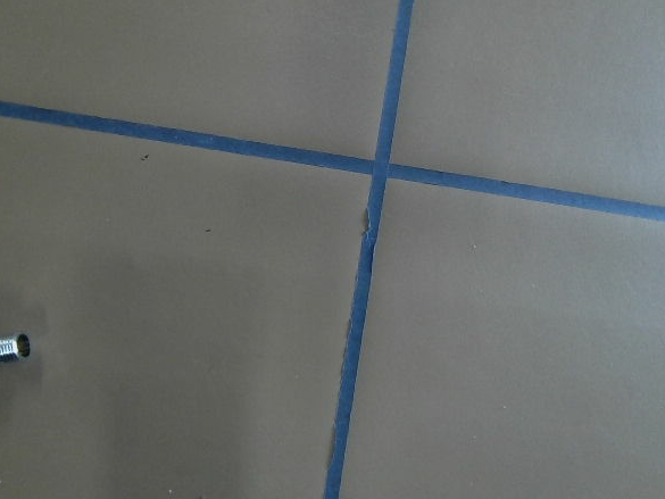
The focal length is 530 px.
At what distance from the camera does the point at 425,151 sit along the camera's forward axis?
1.193ft

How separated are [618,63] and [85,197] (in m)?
0.382

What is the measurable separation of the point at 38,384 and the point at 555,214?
0.368m

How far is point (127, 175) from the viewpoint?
356 mm

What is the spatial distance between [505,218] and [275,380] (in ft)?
0.632

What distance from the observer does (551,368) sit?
361 mm

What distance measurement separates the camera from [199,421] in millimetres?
351

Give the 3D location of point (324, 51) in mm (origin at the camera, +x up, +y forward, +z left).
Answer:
(137, 364, 5)

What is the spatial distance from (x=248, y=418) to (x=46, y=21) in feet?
0.989

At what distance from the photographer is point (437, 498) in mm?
355

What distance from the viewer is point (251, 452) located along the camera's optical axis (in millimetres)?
351

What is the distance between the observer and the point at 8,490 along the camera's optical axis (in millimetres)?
345

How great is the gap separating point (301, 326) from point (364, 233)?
76 millimetres

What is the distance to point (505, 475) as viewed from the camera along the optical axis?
0.357 meters

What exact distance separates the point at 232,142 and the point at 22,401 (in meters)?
0.220

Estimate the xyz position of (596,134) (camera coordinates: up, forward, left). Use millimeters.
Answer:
(81, 368, -186)

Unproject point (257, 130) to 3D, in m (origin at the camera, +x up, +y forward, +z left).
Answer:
(0.082, 0.360, 0.051)

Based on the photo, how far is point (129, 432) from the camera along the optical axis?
13.76 inches
